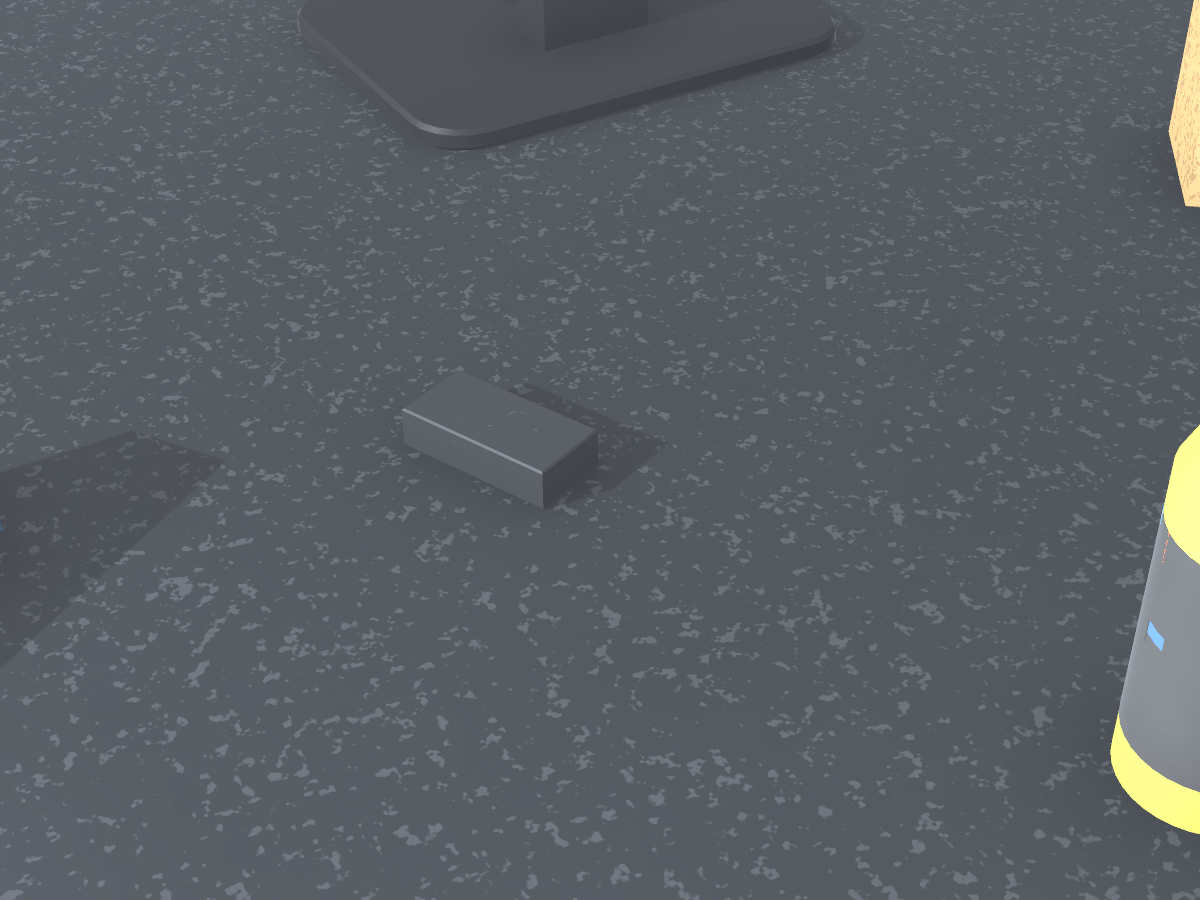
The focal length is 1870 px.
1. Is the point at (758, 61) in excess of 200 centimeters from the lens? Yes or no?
no
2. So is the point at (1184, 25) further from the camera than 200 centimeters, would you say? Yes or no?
no
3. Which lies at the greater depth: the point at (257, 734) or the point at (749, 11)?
the point at (749, 11)
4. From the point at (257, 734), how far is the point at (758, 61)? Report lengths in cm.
approximately 45.1 centimeters
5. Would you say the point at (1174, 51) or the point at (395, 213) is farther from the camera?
the point at (1174, 51)
